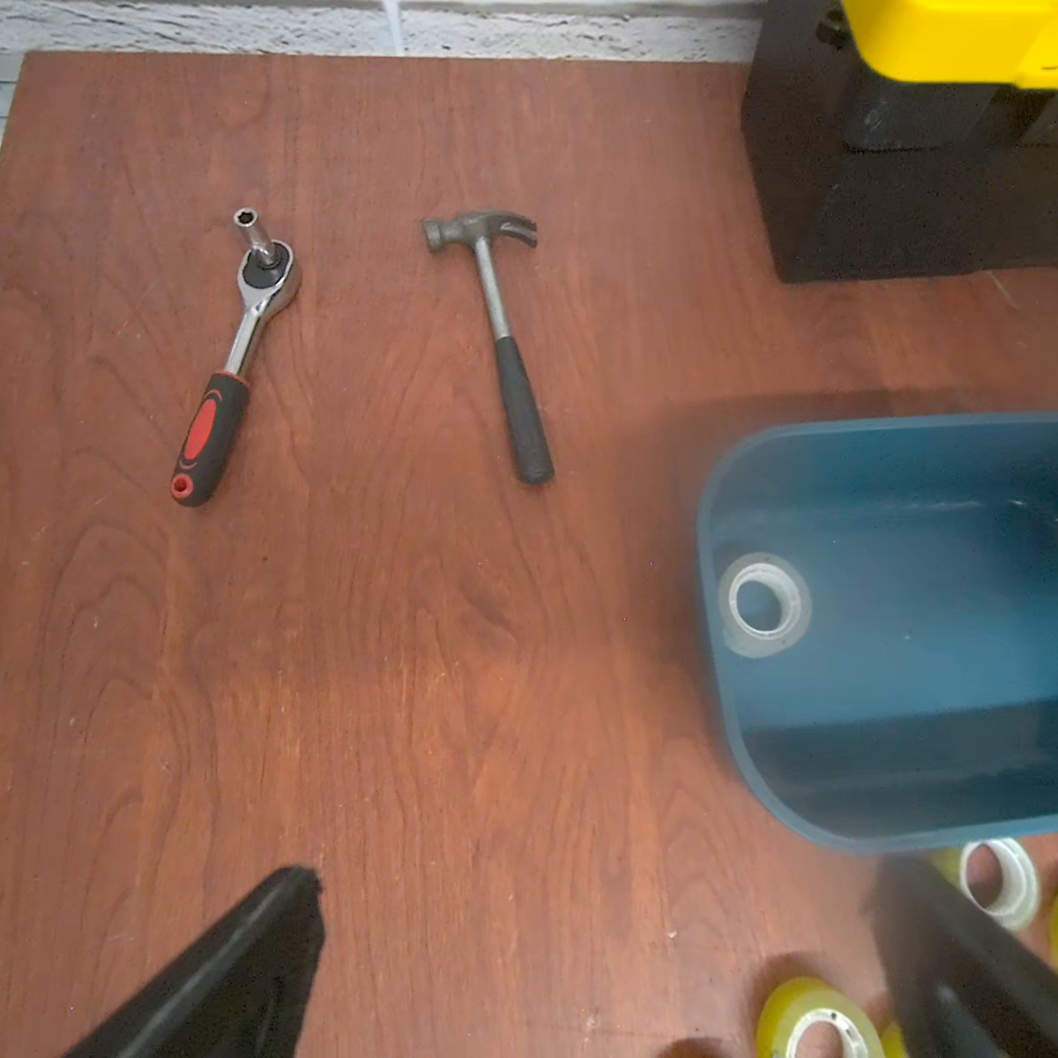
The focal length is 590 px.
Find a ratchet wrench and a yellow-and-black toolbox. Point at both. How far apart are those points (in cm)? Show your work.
Ratchet wrench: at (266, 266), depth: about 33.4 cm
Yellow-and-black toolbox: at (965, 134), depth: about 26.7 cm
Offset in the image plane: about 35.4 cm
Depth offset = 33.4 - 26.7 = 6.7 cm
Distance = sqrt(offset in the image plane^2 + depth offset^2) = sqrt(35.4^2 + 6.7^2) = 36.0 cm
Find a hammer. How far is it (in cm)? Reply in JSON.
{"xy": [484, 226], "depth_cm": 35.6}
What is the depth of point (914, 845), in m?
0.220
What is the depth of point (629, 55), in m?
0.450
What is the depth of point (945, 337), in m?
0.376
